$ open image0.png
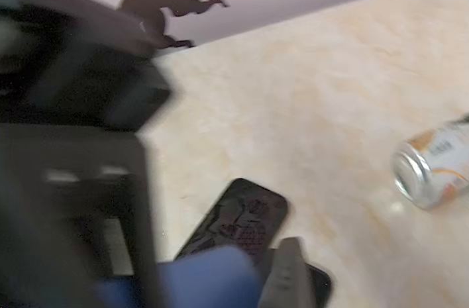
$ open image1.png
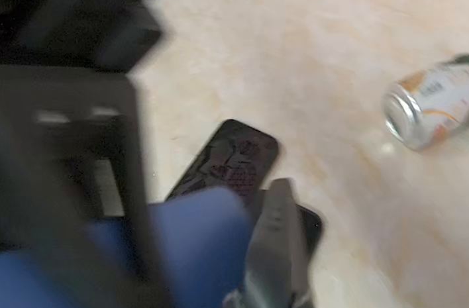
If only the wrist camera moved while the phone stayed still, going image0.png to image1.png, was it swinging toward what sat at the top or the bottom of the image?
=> the bottom
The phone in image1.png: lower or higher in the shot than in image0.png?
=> higher
